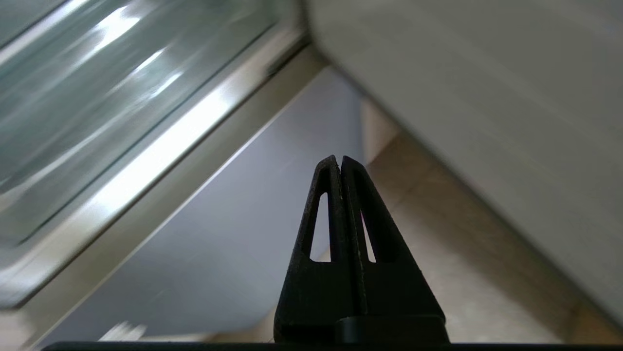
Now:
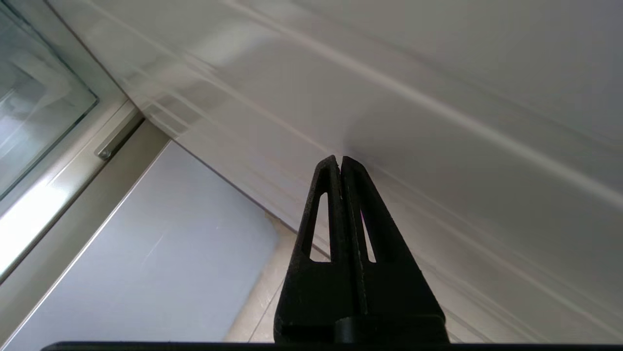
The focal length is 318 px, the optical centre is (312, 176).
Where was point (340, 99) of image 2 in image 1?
out of view
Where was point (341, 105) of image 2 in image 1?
out of view
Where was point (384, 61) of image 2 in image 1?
out of view
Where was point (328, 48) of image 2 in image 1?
out of view
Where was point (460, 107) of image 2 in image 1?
out of view
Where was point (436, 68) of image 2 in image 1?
out of view
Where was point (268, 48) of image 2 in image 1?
out of view
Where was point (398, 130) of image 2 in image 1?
out of view
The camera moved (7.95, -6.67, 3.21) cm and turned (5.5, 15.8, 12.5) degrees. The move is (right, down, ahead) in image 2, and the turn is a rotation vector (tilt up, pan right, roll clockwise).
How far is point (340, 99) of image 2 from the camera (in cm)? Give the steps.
In image 1: out of view, so can't triangulate
Depth by eye: about 11.8 cm
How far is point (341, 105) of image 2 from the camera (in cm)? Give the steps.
In image 1: out of view, so can't triangulate
Depth by eye: about 12.1 cm
